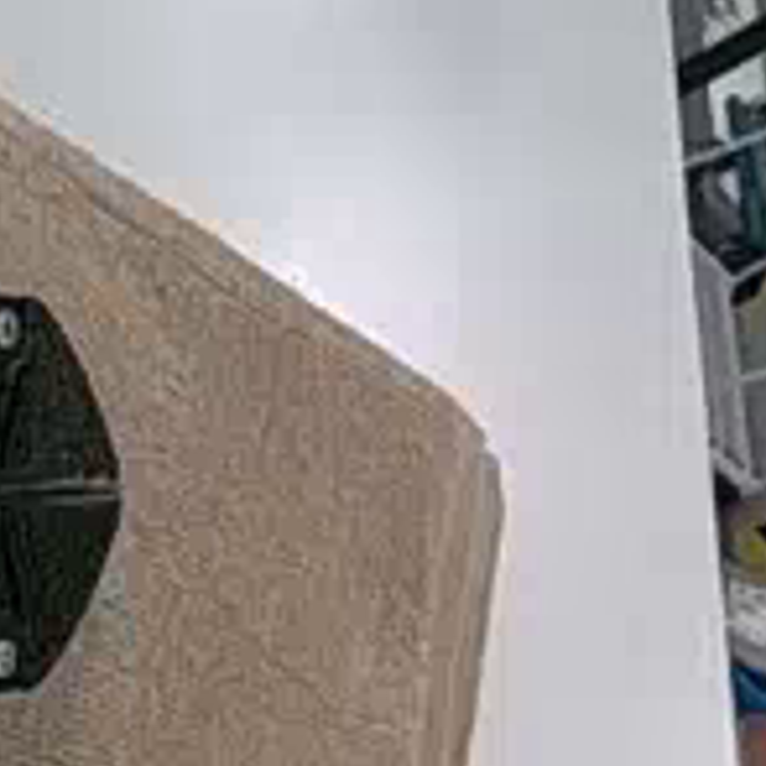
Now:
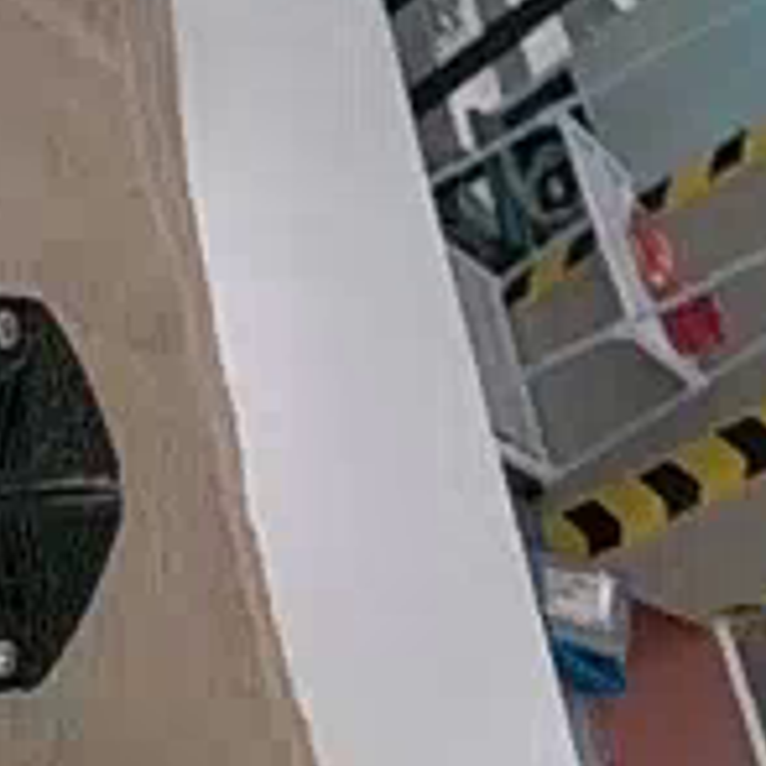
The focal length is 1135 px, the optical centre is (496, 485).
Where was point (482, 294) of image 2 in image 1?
[713, 291]
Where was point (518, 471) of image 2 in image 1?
[723, 479]
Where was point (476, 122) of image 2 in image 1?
[734, 111]
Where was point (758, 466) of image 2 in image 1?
out of view
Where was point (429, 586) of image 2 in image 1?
[619, 627]
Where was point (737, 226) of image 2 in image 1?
out of view
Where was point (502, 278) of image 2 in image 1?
[736, 276]
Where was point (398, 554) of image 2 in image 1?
[592, 589]
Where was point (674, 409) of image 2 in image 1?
out of view
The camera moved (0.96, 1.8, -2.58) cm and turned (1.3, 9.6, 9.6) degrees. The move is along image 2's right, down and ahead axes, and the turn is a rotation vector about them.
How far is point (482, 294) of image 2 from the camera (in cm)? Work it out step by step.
In image 1: (713, 291)
Lens distortion: small
Without the rotation = (713, 291) rotated by (-1.3, -9.6, -9.6) degrees = (488, 303)
Parallax in y = 303 - 294 = 9 px, too small to triangulate
Depth ≈ 254.2 cm
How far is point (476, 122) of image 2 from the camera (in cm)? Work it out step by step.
In image 1: (734, 111)
Lens distortion: small
Without the rotation = (734, 111) rotated by (-1.3, -9.6, -9.6) degrees = (479, 127)
Parallax in y = 127 - 122 = 5 px, too small to triangulate
Depth ≈ 296.3 cm
